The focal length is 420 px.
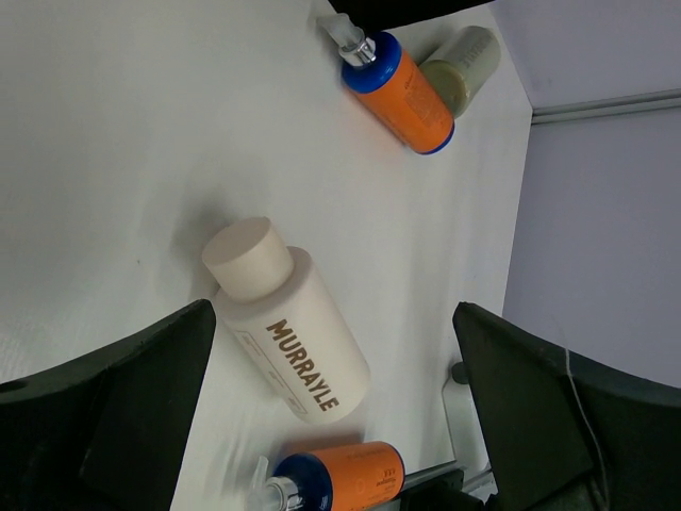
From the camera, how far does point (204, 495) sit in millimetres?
287

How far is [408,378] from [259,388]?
24.5 centimetres

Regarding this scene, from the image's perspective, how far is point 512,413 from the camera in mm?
104

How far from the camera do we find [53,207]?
205mm

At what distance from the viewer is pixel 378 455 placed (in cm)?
38.9

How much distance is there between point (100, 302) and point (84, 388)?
174 millimetres

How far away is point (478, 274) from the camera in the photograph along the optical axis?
67.8 cm

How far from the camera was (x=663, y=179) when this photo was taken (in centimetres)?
78.4

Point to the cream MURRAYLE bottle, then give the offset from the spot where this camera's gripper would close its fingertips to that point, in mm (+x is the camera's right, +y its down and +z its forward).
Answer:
(293, 335), offset (-28, 27, 105)

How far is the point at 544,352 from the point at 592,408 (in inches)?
1.01

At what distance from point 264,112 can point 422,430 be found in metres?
0.453

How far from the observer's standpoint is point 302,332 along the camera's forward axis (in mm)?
258

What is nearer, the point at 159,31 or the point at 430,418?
the point at 159,31

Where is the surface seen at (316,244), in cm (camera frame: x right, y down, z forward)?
(-2.2, -1.3, 36.1)

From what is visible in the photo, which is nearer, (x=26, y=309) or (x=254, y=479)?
(x=26, y=309)

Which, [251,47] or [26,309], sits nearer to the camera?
[26,309]

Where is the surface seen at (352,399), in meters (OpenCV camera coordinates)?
(0.008, 0.103, 0.303)

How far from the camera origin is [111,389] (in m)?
0.081
